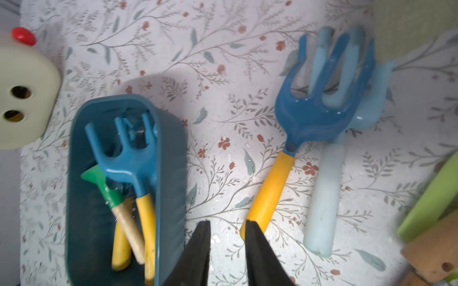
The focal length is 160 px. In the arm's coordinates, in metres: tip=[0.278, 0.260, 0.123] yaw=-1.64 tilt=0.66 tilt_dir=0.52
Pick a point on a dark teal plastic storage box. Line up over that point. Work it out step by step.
Dark teal plastic storage box: pixel (171, 173)
Going straight down, the gripper lands at: (259, 195)
Offset right in the image ≈ -0.095 m
Offset up in the image ≈ 0.021 m
Image right, in the arm's axes = (cos(yaw), sin(yaw)) = (cos(-1.64), sin(-1.64)) = (-0.069, -0.998)
Image up, in the arm's axes = (-sin(yaw), cos(yaw)) = (0.998, -0.069)
Move = offset right × image right + offset up × image up = -0.095 × (-0.069, -0.998) + 0.021 × (0.998, -0.069) = (0.028, 0.093) m
New position = tip + move = (0.278, 0.260) + (0.028, 0.093) = (0.306, 0.353) m
Distance to move = √(0.028² + 0.093²) = 0.097 m
Lined up already (within 0.02 m)? 0.097 ≥ 0.02, so no
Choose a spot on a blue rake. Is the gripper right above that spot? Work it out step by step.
Blue rake: pixel (309, 116)
Going straight down, the gripper lands at: (259, 195)
Offset right in the image ≈ 0.051 m
Offset up in the image ≈ 0.077 m
Image right, in the arm's axes = (cos(yaw), sin(yaw)) = (cos(-1.64), sin(-1.64)) = (-0.069, -0.998)
Image up, in the arm's axes = (-sin(yaw), cos(yaw)) = (0.998, -0.069)
Move = offset right × image right + offset up × image up = 0.051 × (-0.069, -0.998) + 0.077 × (0.998, -0.069) = (0.073, -0.056) m
New position = tip + move = (0.278, 0.260) + (0.073, -0.056) = (0.351, 0.204) m
Distance to move = √(0.073² + (-0.056)²) = 0.092 m
Lined up (within 0.02 m)? 0.092 ≥ 0.02, so no
